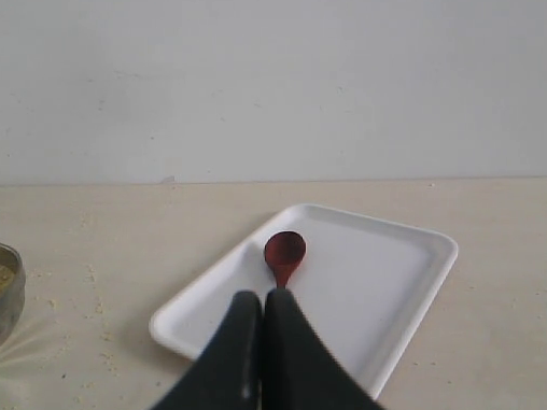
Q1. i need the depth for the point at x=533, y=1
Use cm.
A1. 57.0cm.

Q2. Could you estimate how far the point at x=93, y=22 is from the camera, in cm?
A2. 63.7cm.

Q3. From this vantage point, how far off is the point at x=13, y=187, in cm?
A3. 75.6cm.

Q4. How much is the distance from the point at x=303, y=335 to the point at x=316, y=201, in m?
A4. 0.562m.

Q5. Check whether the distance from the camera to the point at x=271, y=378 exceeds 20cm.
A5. No.

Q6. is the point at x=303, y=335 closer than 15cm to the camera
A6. Yes.

